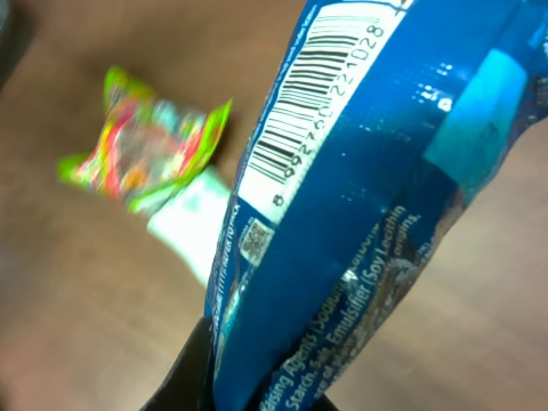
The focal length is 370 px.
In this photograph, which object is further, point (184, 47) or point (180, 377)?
point (184, 47)

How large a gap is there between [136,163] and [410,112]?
32.7 centimetres

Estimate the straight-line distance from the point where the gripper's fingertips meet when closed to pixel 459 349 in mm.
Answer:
259

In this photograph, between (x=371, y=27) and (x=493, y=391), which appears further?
(x=493, y=391)

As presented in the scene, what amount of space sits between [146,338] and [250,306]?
0.337m

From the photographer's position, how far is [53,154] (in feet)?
1.397

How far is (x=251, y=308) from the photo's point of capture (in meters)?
0.065

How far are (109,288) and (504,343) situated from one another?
0.354 meters

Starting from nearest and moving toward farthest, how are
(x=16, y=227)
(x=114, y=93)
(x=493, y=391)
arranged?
(x=493, y=391), (x=114, y=93), (x=16, y=227)

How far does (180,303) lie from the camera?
354 millimetres

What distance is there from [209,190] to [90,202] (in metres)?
0.162

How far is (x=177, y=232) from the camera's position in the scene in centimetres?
32.9

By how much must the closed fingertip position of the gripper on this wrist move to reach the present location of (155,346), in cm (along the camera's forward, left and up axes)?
(25.9, 10.7, -10.4)

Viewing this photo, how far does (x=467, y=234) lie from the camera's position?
30.4 cm

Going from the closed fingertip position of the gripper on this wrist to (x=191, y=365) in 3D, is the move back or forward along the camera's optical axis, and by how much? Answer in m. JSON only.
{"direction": "back", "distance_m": 0.027}

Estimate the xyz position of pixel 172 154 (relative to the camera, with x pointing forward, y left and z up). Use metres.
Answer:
(0.342, 0.096, 0.048)

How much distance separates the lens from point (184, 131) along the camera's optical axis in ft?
1.133

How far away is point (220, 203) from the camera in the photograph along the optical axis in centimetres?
33.0

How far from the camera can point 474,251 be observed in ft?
0.989

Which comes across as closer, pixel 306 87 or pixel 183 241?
pixel 306 87

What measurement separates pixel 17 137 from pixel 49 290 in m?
0.206

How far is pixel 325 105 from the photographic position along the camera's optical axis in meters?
0.064

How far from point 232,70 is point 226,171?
0.109 metres

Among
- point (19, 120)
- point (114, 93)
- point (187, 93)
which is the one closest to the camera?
point (114, 93)

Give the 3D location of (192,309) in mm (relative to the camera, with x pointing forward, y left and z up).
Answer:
(350, 79, -100)

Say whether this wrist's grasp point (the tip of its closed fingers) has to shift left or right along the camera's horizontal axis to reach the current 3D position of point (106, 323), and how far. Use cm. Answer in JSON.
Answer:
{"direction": "left", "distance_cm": 16.5}

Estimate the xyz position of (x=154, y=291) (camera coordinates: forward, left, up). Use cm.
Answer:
(36.3, 12.0, -8.7)
